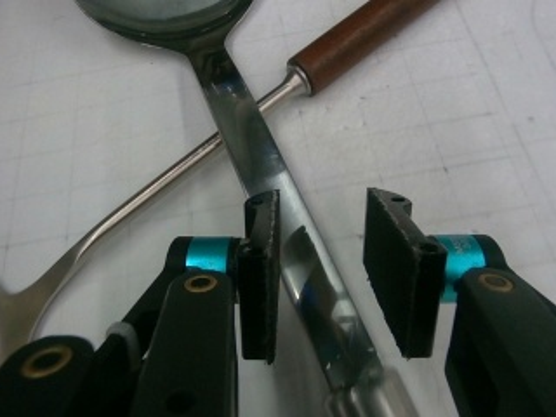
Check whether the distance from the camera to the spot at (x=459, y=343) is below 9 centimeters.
Yes.
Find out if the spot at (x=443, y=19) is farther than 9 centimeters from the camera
Yes.
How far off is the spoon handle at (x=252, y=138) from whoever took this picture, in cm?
12.5 centimeters.
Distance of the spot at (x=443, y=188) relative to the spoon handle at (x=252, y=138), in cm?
7.0 centimeters.
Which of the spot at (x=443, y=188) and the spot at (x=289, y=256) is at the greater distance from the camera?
The spot at (x=443, y=188).
